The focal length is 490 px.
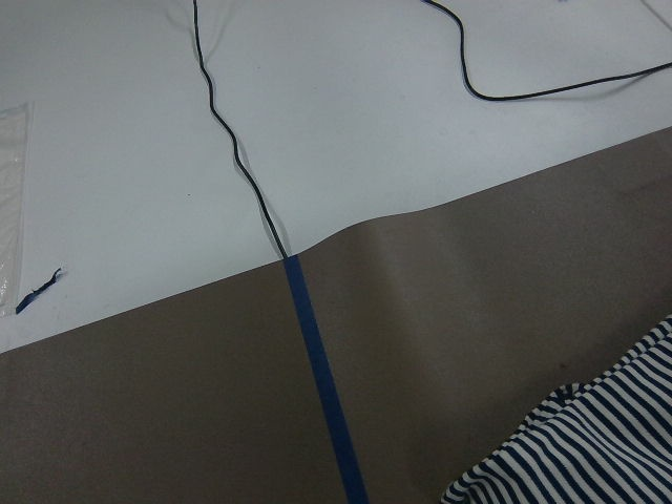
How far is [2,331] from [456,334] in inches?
16.35

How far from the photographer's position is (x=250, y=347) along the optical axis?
0.941 ft

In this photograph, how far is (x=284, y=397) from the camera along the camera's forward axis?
0.270 metres

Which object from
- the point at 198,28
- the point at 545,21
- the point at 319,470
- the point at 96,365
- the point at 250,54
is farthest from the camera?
the point at 198,28

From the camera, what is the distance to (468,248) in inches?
11.49

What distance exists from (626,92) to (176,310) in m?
0.442

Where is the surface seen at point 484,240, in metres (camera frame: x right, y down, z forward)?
(0.089, -0.008, 0.292)

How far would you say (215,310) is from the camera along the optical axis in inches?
11.88

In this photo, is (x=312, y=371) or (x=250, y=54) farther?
(x=250, y=54)

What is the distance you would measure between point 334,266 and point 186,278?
0.195 m

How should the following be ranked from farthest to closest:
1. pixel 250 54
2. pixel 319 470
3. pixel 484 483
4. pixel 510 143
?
1. pixel 250 54
2. pixel 510 143
3. pixel 319 470
4. pixel 484 483

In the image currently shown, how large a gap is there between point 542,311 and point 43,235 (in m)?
0.472

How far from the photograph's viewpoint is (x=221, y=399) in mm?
275

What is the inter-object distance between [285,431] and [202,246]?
0.241m

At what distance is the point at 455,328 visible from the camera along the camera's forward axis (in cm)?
27.1

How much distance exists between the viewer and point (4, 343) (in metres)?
0.440

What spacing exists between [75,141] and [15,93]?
147 mm

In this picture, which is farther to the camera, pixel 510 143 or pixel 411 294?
pixel 510 143

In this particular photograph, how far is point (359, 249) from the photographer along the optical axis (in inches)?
11.88

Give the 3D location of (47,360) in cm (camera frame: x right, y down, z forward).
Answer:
(-18.1, 6.7, 30.6)

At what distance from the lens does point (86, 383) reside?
0.294 m

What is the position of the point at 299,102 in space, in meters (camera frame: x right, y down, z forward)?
(-0.039, -0.163, 0.522)

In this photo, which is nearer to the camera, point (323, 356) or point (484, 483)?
point (484, 483)
